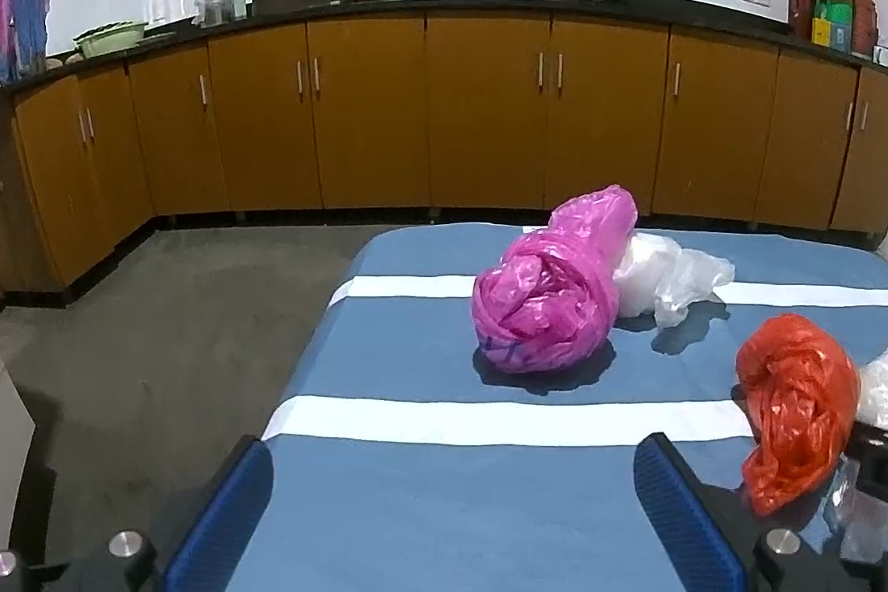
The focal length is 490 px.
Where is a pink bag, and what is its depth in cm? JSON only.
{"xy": [545, 307], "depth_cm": 24.4}
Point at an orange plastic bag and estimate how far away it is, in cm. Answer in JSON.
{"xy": [800, 380], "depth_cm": 18.2}
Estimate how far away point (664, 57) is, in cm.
129.4
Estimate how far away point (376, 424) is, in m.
0.238
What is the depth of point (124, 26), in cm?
150.9
